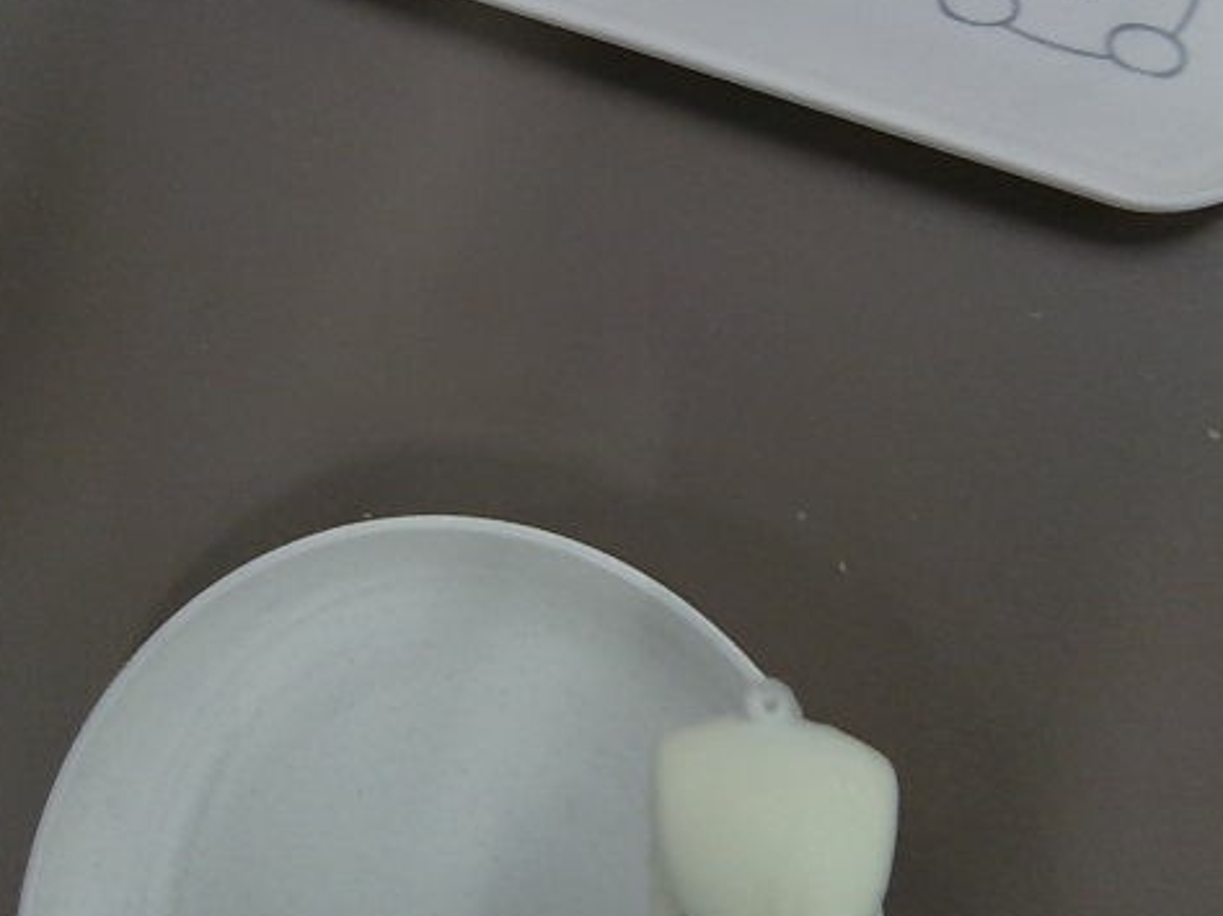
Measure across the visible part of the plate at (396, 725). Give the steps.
Real span ≈ 13.5 cm
Edges: (86, 725), (681, 725)
Apparent span = 681 - 86 = 595 px
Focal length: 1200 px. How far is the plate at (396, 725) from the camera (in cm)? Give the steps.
Distance from the camera = focal length * real span / apparent span = 1200 * 13.5 / 595 = 27.2 cm
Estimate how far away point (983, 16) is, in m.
0.289
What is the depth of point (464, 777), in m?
0.276
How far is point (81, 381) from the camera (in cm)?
32.0
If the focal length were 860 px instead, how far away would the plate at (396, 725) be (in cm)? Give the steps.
Distance from the camera = focal length * real span / apparent span = 860 * 13.5 / 595 = 19.5 cm
